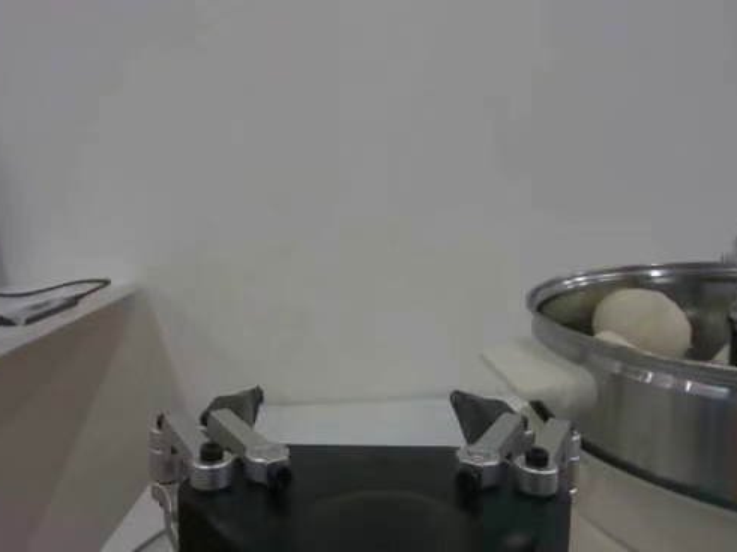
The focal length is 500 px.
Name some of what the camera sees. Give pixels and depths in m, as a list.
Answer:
- bun (641, 318): 0.424 m

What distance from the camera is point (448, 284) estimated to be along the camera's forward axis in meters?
0.695

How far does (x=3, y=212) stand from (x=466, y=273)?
2.201ft

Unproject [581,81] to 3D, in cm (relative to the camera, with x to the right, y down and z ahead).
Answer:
(27.2, -24.9, 64.5)

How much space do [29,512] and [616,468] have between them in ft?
2.972

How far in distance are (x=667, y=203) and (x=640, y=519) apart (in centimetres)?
51.1

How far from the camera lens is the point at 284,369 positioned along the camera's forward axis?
2.369 feet

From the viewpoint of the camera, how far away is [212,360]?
72.3 centimetres

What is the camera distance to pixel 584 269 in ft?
2.253

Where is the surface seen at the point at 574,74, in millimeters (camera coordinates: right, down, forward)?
(262, -258, 644)

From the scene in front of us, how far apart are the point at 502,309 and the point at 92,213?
1.959ft

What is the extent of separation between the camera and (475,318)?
70.2cm

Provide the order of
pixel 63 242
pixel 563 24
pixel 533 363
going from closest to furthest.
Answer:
pixel 533 363 < pixel 563 24 < pixel 63 242

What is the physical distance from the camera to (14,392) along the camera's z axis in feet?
2.419

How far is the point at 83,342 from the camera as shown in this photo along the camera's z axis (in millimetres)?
721

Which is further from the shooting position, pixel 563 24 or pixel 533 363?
pixel 563 24

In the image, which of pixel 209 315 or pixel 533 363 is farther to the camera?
pixel 209 315

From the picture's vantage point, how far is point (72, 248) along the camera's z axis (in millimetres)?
693
